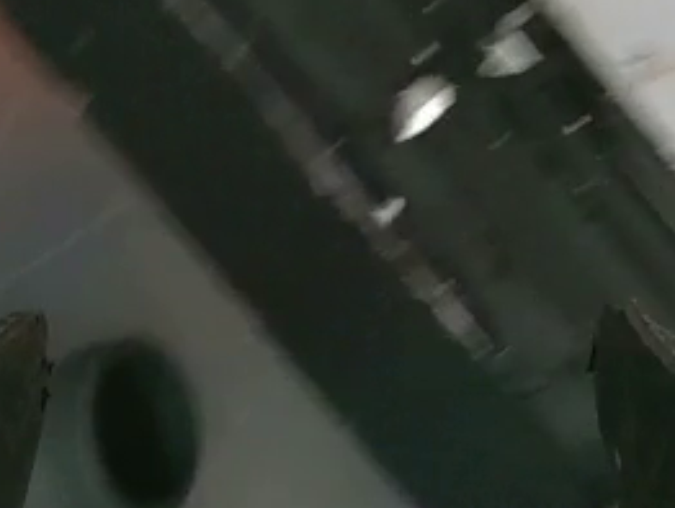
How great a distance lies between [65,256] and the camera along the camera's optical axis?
337 millimetres

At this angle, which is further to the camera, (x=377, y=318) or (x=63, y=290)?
(x=63, y=290)

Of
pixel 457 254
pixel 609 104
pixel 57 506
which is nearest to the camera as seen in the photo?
pixel 609 104

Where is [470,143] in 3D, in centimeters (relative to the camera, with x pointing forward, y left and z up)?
(26.9, -3.5, 3.0)

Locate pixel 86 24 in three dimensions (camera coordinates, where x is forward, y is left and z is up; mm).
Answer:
(299, 75, 69)

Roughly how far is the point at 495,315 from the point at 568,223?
35mm

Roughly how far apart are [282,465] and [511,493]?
3.00 inches

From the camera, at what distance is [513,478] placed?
0.991 ft

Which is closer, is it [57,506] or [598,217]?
[598,217]

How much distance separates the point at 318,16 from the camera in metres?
0.271

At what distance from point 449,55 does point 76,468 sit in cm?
16.5

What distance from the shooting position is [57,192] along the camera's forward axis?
0.328 metres

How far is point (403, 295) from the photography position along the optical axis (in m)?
0.293

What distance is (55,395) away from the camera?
313 mm

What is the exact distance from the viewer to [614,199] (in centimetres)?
26.0

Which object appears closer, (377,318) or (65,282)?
(377,318)

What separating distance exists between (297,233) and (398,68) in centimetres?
6.0

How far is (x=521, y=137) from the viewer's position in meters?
0.263

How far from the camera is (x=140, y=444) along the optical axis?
328 millimetres

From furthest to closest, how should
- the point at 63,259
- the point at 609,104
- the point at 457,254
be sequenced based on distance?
the point at 63,259 → the point at 457,254 → the point at 609,104

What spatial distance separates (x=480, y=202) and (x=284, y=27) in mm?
72

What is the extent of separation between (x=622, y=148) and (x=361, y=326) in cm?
9.4

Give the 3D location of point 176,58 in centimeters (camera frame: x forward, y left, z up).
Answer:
(29.2, 4.7, 5.7)
